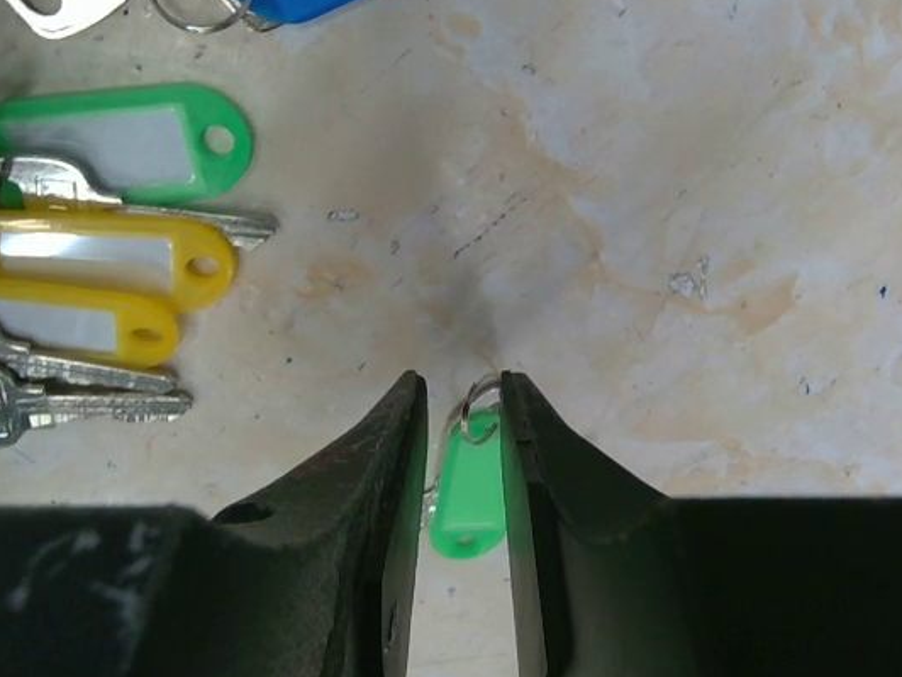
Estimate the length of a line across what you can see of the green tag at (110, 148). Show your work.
True size ≈ 1.9 cm
Opposite edges: (110, 90), (110, 190)
Size in the image = 190 − 90 = 100 px
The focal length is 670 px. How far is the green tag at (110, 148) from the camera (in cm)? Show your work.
Distance from the camera = focal length × true size / size in the image = 670 × 1.9 / 100 = 12.7 cm
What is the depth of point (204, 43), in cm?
12.2
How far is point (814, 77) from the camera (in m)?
0.154
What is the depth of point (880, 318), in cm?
19.0
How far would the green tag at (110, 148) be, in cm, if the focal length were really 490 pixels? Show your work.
Distance from the camera = focal length × true size / size in the image = 490 × 1.9 / 100 = 9.3 cm
